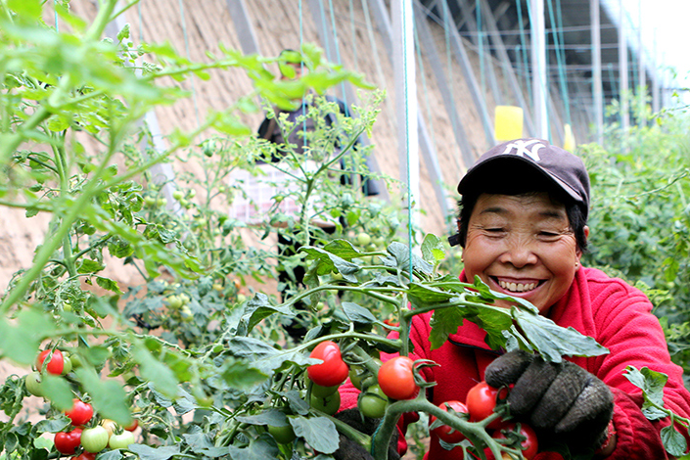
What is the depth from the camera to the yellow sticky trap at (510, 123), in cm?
236.1
